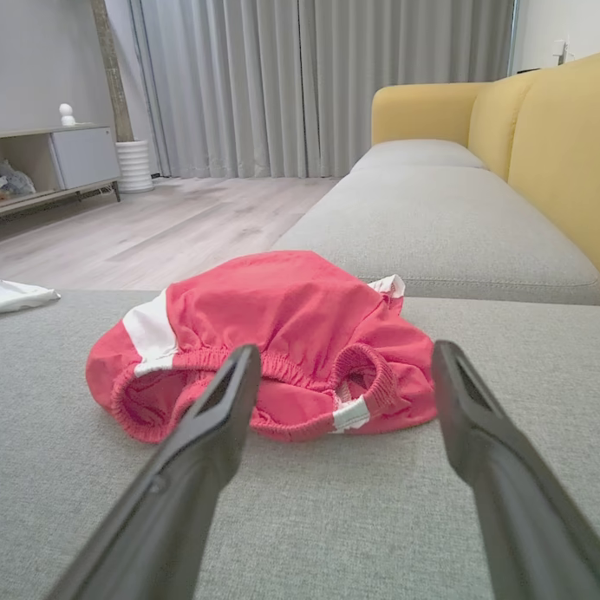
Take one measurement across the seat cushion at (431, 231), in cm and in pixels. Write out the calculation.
True size ~ 49.8 cm
Edge pixels: (295, 225), (565, 238)
Size in the image = sqrt((565 - 295)**2 + (238 - 225)**2) = 270 px
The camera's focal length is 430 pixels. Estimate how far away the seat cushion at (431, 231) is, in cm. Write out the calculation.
Depth = focal length * true size / size in the image = 430 * 49.8 / 270 = 79.3 cm
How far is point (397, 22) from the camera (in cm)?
312.9
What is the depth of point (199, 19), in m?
3.304
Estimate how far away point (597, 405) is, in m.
0.280
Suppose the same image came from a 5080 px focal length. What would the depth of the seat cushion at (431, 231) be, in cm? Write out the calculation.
Depth = focal length * true size / size in the image = 5080 * 49.8 / 270 = 937.0 cm
